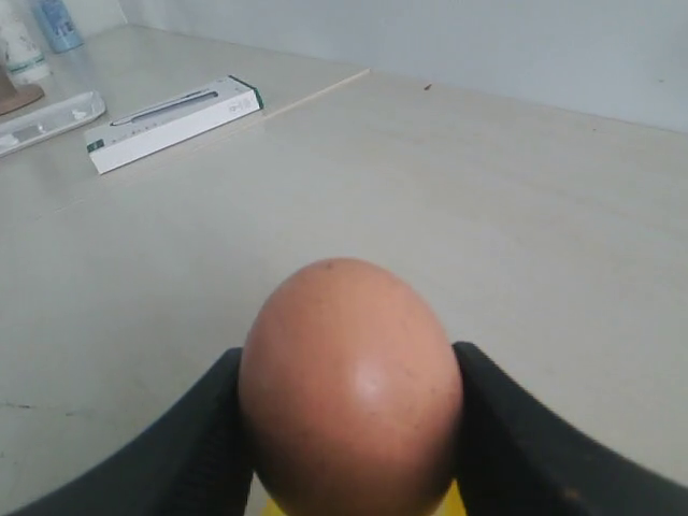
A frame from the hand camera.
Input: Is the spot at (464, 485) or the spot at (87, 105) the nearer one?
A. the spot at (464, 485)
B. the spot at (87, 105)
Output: A
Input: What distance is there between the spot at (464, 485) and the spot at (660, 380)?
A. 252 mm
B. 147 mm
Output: B
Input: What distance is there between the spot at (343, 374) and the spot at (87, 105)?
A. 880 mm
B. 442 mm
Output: A
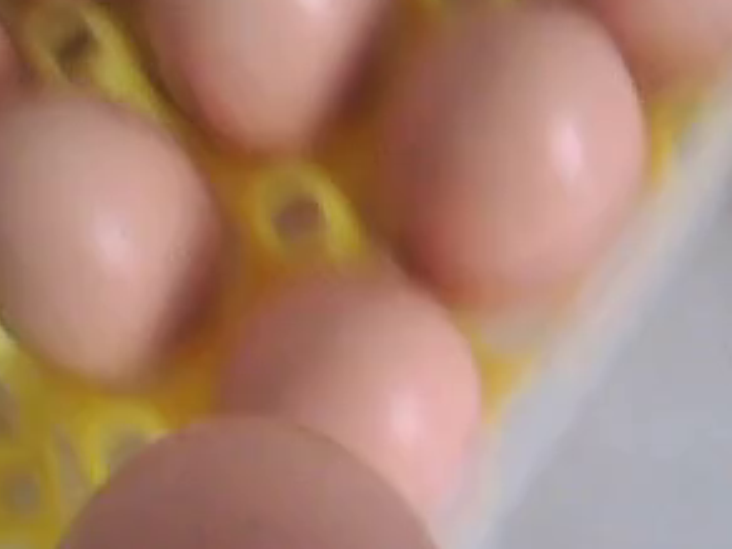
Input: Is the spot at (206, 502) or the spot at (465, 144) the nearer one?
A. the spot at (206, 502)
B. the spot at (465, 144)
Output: A
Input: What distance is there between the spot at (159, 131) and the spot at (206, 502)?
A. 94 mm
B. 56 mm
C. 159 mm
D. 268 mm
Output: A
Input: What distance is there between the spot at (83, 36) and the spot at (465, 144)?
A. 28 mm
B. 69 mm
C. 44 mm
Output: B
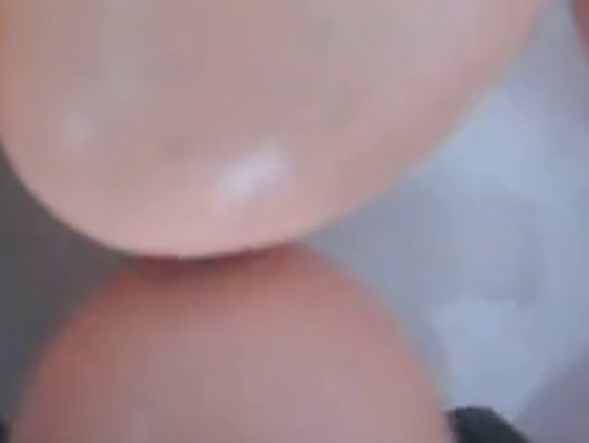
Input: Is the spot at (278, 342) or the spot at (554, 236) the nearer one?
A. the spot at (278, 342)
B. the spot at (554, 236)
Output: A
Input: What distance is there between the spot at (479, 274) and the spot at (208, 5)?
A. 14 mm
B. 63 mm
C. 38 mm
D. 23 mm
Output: B
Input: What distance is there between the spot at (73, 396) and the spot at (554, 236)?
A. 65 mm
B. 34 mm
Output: A
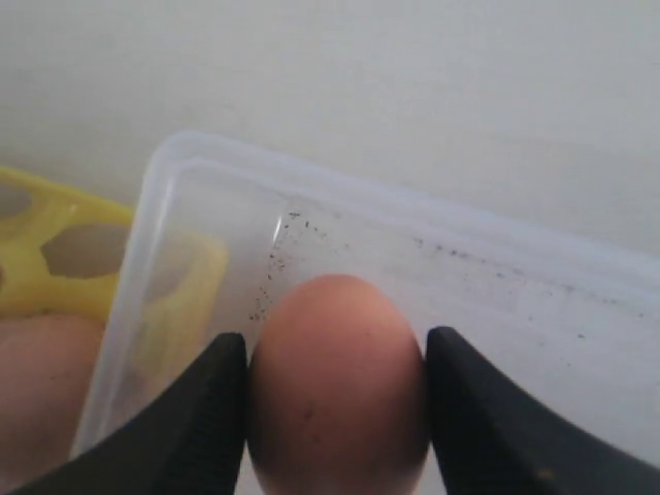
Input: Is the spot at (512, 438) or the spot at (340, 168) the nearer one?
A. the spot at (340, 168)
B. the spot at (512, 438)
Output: B
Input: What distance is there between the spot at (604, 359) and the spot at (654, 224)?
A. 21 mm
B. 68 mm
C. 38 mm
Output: C
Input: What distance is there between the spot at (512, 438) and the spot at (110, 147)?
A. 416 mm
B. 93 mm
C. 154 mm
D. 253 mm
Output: C
